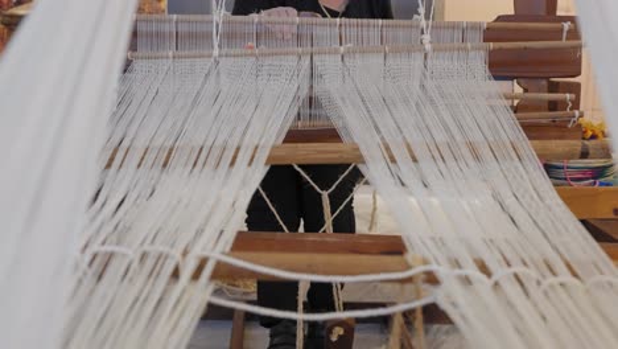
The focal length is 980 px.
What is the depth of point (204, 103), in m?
3.065
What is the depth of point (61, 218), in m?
2.036
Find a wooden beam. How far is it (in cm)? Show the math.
Location: (355, 152)
Endpoints: (110, 156), (609, 148)
Size in the image = √((609 − 110)² + (156 − 148)²) = 499 px
True size ≈ 145.0 cm
Depth = focal length × true size ÷ size in the image = 980 × 145.0 ÷ 499 = 284.8 cm
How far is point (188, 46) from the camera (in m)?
3.391
